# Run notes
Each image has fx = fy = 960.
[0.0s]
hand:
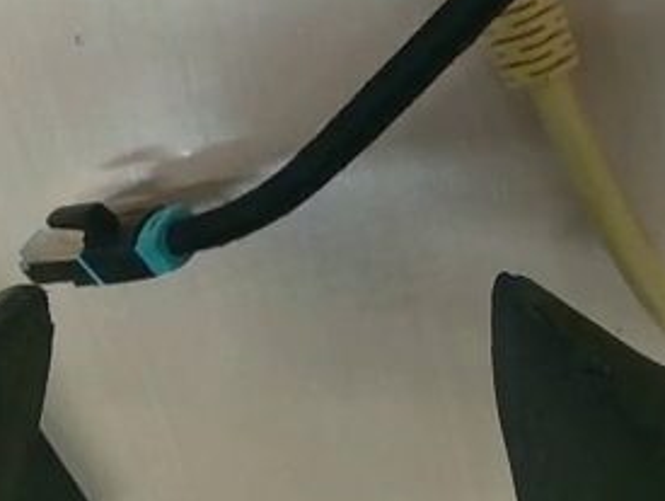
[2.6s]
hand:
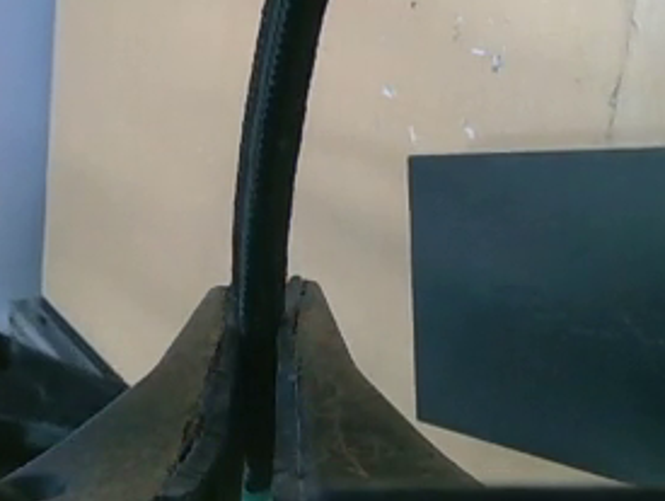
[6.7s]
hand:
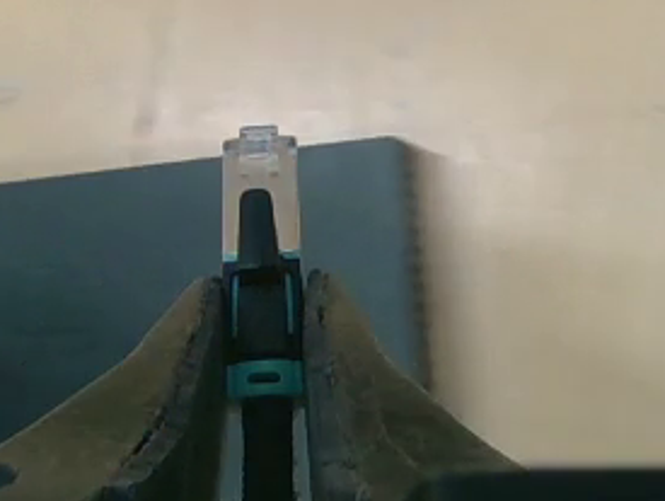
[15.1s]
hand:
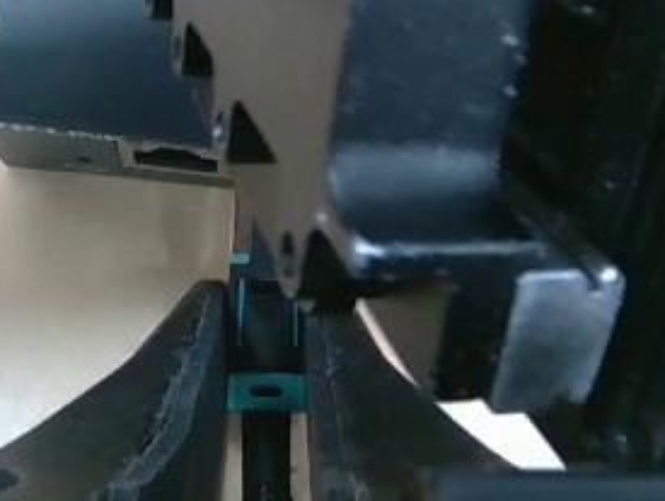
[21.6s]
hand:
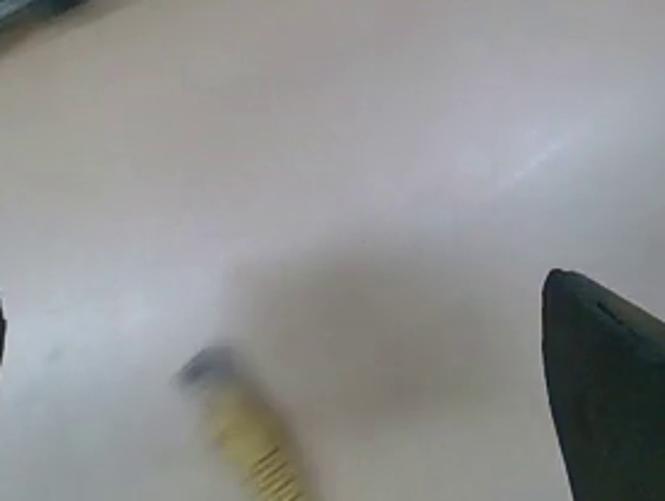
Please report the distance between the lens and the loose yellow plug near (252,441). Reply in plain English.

Roughly 0.243 m from the viewpoint.

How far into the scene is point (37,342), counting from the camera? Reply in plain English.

0.251 m from the camera.

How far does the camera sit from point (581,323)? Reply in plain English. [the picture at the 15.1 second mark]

Maybe 0.056 m.

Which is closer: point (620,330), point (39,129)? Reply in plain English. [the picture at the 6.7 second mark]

I'd say point (620,330).

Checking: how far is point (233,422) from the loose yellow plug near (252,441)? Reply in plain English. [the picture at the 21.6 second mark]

Estimated: 0.007 m.

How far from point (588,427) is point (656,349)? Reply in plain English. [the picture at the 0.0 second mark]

0.079 m or so.

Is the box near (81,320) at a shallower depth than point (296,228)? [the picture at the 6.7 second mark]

No

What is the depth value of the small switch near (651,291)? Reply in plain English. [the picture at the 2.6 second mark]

Depth: 0.274 m.

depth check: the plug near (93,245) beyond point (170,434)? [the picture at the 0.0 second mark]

No

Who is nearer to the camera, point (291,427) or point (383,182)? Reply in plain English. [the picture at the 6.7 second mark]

The closer one is point (291,427).

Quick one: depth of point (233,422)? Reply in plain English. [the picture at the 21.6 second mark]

About 0.245 m.

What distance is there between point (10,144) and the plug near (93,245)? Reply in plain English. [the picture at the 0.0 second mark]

Approximately 0.030 m.

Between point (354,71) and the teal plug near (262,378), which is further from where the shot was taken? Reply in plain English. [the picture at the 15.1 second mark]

The teal plug near (262,378) is further away.

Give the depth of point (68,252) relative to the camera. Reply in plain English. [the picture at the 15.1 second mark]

Estimated at 0.153 m.

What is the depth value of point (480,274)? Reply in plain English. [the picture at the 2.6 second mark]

0.328 m from the camera.

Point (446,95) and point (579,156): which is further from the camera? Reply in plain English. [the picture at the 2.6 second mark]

Point (446,95) is deeper.

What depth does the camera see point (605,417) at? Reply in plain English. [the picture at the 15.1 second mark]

Close to 0.062 m.

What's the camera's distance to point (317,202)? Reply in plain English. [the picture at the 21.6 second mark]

0.247 m or so.

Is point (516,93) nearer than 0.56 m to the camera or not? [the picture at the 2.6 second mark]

Yes

